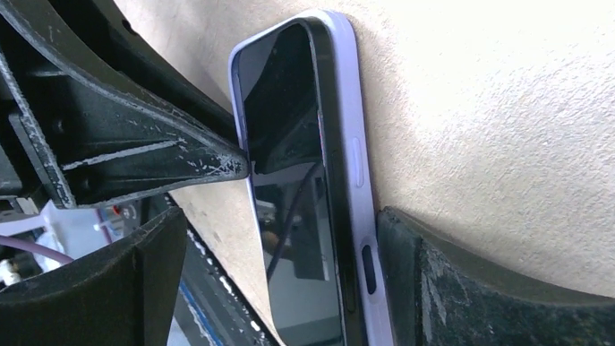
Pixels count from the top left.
**Question:** Approach-axis distance from fingertips to the phone at [293, 64], please. Roughly is fine.
**Answer:** 4 cm

